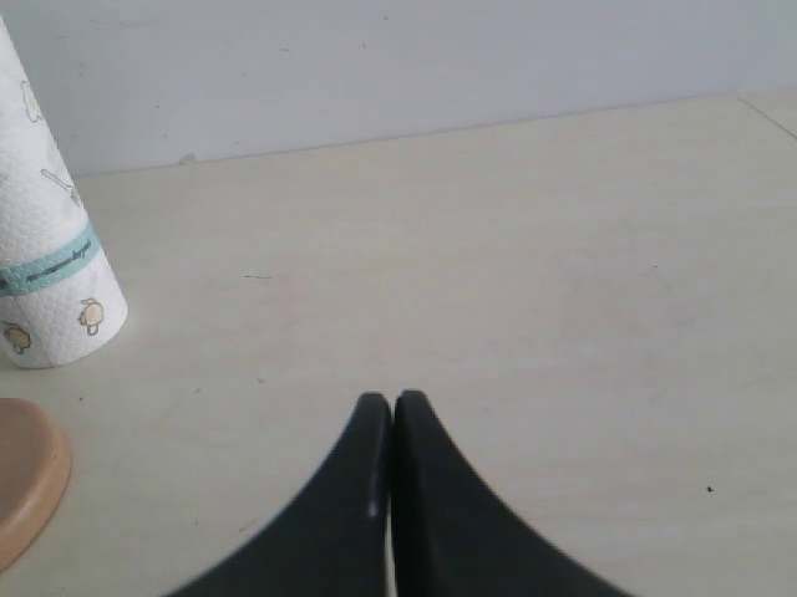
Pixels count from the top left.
The paper towel roll near column 44, row 261, relative to the gripper: left side or right side?
left

Forward distance along the gripper's pointing direction, fingertips to the paper towel roll near column 44, row 261 (inches)? Roughly is fine. Just the number.
10

